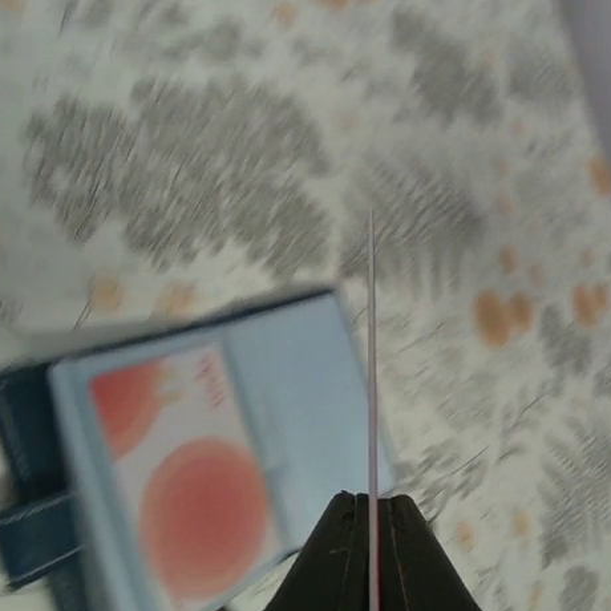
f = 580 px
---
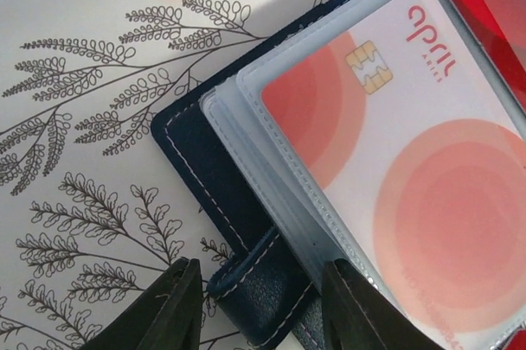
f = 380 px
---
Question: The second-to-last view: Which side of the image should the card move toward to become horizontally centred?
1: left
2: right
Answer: 2: right

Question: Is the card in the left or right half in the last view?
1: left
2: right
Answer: 2: right

